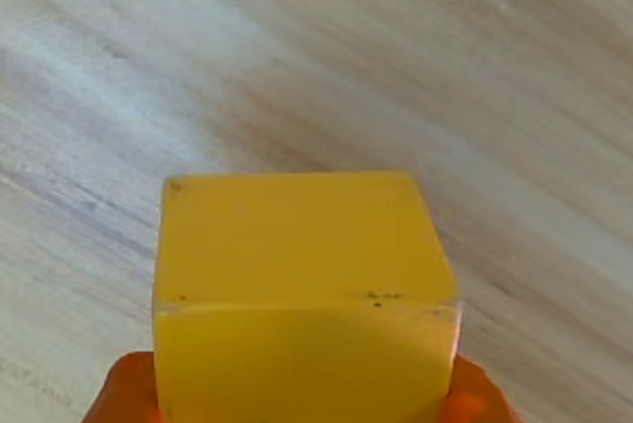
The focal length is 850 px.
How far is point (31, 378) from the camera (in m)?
0.243
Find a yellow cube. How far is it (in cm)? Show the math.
Pixel: (304, 304)
Edges: (154, 344), (456, 344)
Span in the image = 456 - 154 = 302 px
Actual span: about 4.2 cm
Depth = focal length * actual span / span in the image = 850 * 4.2 / 302 = 11.8 cm
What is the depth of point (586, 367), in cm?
23.9
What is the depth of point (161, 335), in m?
0.118
